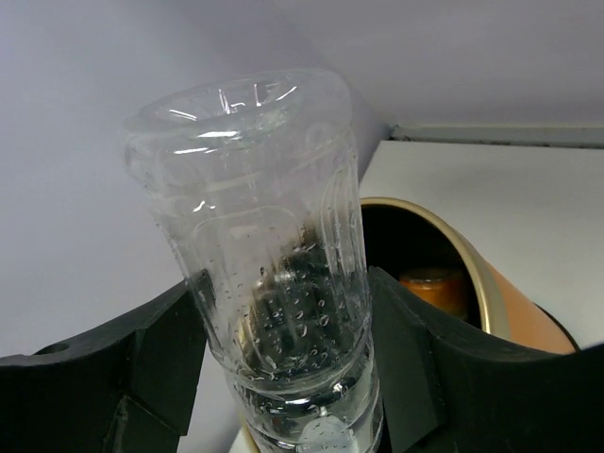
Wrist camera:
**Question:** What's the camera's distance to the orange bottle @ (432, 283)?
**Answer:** 13.3 in

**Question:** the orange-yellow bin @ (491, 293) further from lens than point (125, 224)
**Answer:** No

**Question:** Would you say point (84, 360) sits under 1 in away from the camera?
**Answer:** No

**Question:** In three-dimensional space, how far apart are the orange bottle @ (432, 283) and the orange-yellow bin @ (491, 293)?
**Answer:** 5.2 in

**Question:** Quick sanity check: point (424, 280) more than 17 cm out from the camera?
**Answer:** Yes

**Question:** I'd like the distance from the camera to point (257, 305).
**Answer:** 5.6 in

